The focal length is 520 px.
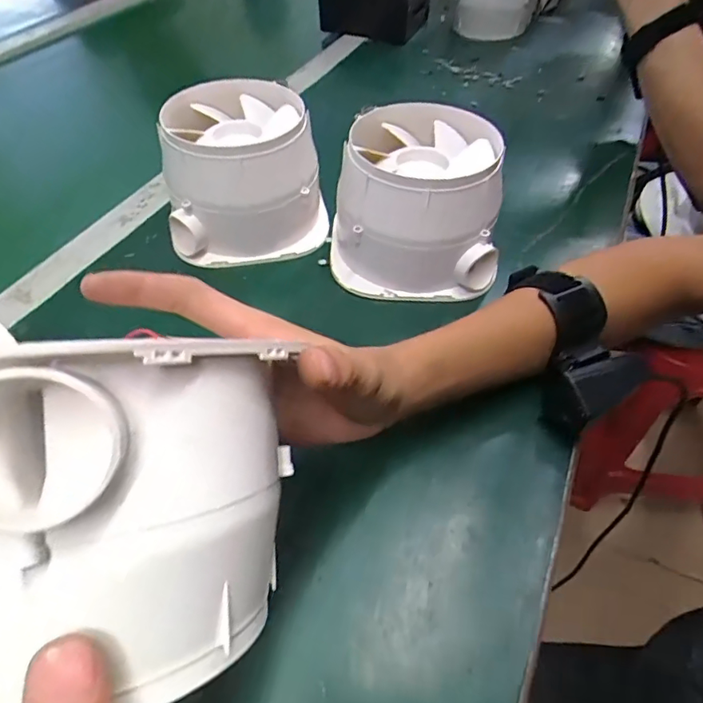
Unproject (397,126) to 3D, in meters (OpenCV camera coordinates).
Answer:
(0.037, -0.183, 0.424)

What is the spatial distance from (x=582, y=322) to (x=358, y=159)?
0.606ft

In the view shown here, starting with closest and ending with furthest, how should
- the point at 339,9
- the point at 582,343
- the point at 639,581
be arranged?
the point at 582,343, the point at 339,9, the point at 639,581

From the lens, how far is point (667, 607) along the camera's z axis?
996 mm

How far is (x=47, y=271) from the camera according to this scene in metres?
0.426

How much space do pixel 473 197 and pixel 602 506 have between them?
3.022ft

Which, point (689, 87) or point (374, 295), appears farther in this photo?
point (689, 87)

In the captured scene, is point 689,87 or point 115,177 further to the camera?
point 115,177

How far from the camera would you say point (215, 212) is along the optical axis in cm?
40.8

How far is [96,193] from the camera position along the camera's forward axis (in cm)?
142.5

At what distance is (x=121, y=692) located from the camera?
5.30 inches

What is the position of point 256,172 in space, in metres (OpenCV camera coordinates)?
(-0.070, -0.133, 0.388)

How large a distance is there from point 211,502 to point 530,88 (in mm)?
655

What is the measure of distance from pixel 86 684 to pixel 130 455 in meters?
0.052

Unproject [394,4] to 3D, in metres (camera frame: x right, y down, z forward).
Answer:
(0.059, -0.482, 0.725)

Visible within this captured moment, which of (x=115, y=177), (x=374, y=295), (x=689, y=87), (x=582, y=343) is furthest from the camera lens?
(x=115, y=177)

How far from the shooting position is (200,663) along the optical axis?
5.89 inches

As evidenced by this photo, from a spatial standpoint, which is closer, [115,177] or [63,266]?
[63,266]

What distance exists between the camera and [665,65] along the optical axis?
18.87 inches

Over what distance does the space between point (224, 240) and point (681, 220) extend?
64.5 cm

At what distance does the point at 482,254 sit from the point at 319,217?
15.0 centimetres

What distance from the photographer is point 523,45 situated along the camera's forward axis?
0.715 metres

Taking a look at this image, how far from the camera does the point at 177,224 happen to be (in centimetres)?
42.2
